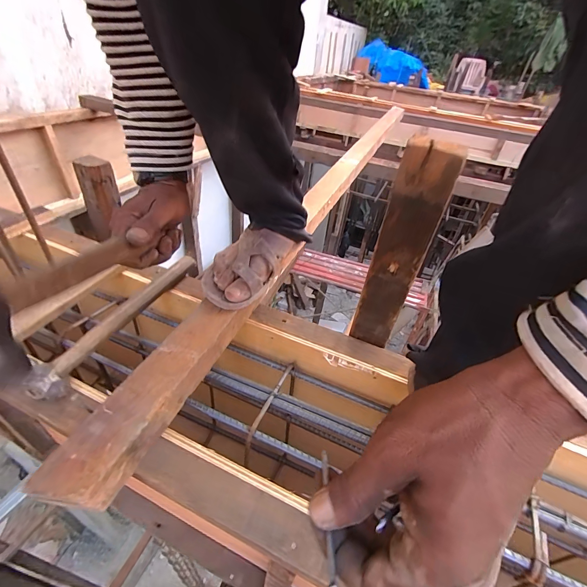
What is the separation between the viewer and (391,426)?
0.526ft

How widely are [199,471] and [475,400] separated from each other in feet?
1.06

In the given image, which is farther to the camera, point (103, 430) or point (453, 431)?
point (103, 430)

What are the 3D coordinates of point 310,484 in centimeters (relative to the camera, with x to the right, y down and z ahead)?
(3.9, 43.1, 69.6)

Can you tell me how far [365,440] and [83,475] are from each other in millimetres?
333

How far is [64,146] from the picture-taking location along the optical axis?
1413mm

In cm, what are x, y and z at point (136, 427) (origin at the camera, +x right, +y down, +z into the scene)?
(-16.9, 14.3, 33.1)

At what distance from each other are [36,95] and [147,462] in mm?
1915

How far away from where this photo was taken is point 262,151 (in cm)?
35.4

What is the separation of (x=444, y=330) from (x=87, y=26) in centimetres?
220.7

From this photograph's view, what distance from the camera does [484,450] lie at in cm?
13.6

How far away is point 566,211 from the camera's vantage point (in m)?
0.19

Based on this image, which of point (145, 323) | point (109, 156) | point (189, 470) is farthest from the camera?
point (109, 156)

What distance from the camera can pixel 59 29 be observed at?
146.9 cm

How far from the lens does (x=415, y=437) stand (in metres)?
0.15

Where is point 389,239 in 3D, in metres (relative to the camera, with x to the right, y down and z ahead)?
(0.129, -0.073, 0.413)

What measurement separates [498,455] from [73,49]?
2.25m

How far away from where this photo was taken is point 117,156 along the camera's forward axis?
1597 millimetres

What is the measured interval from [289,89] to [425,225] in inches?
8.74

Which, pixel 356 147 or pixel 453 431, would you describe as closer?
pixel 453 431

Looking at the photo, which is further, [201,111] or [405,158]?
[405,158]

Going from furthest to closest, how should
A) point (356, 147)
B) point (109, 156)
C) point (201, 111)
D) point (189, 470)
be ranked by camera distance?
point (109, 156) > point (356, 147) > point (189, 470) > point (201, 111)

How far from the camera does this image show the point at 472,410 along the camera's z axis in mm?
143
